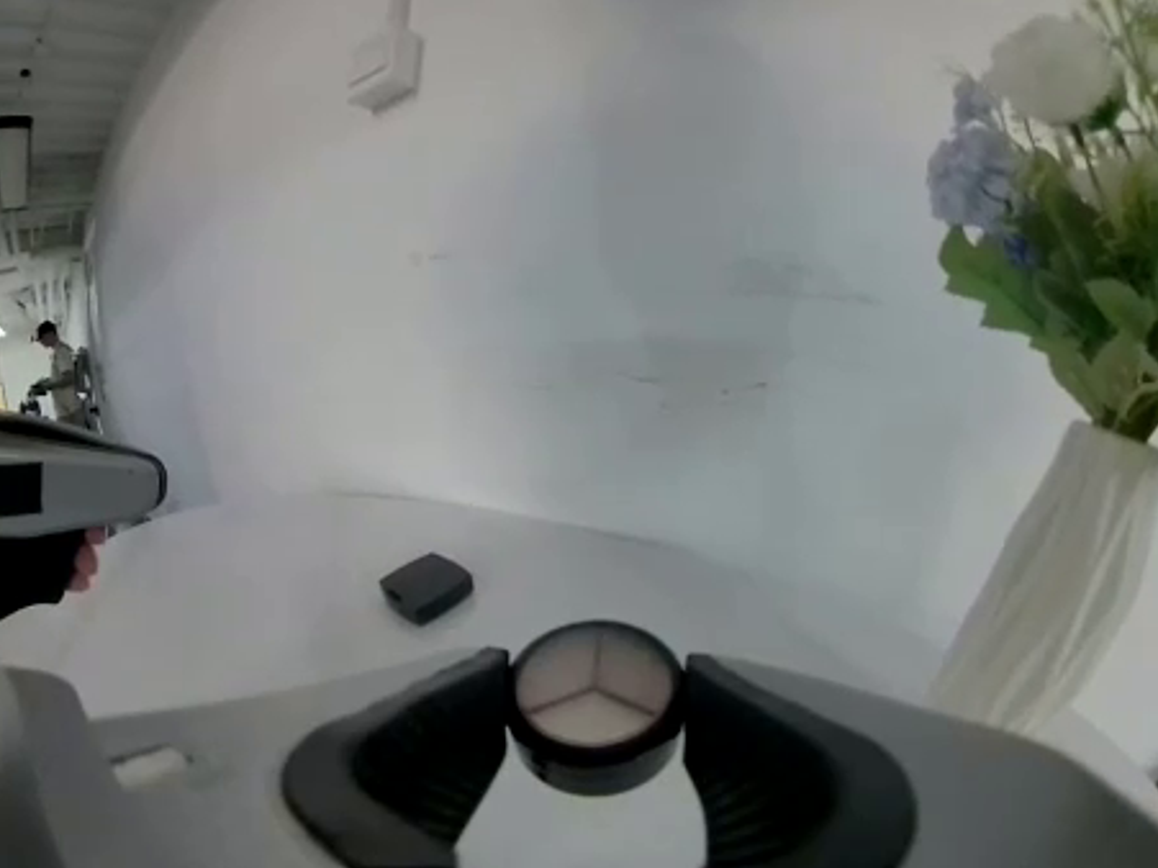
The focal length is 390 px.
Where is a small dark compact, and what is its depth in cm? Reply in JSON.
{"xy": [427, 586], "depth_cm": 31.3}
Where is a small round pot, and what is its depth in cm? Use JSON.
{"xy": [594, 699], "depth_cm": 9.2}
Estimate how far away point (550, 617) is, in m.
0.312
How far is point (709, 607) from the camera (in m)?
0.323
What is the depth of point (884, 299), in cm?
27.5
